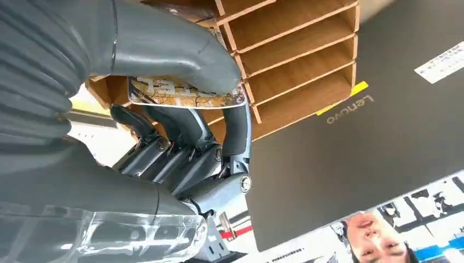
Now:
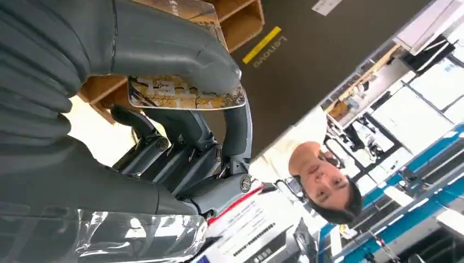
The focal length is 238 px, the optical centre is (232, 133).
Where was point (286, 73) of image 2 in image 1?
[365, 142]
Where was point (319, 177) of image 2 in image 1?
[370, 235]
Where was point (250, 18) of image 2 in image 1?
[341, 81]
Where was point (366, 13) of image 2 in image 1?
out of view
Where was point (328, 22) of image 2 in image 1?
[434, 92]
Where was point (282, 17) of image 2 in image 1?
[373, 73]
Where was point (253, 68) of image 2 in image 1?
[325, 123]
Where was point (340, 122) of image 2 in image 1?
hidden
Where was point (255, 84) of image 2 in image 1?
[325, 143]
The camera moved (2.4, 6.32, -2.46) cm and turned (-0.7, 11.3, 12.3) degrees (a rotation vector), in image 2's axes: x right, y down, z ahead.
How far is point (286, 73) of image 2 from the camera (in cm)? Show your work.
Match in image 1: (365, 142)
Lens distortion: small
With the camera's turn undone = (365, 142) rotated by (0.7, -11.3, -12.3) degrees = (308, 117)
Shift in y = 117 − 73 = 44 px
Pixels from centre = 117 − 133 = -16 px
Depth = (focal length × move down − pixels from centre × move ahead) ÷ shift = (238 × 6.32 − (-16) × (-2.46)) ÷ 44 = (1504.16 − 39.36) ÷ 44 = 1464.8 ÷ 44 = 33.3 cm
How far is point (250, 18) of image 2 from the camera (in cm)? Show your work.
Match in image 1: (341, 81)
Lens distortion: small
With the camera's turn undone = (341, 81) rotated by (0.7, -11.3, -12.3) degrees = (276, 65)
Shift in y = 65 − 18 = 47 px
Pixels from centre = 65 − 133 = -68 px
Depth = (focal length × move down − pixels from centre × move ahead) ÷ shift = (238 × 6.32 − (-68) × (-2.46)) ÷ 47 = (1504.16 − 167.28) ÷ 47 = 1336.88 ÷ 47 = 28.4 cm
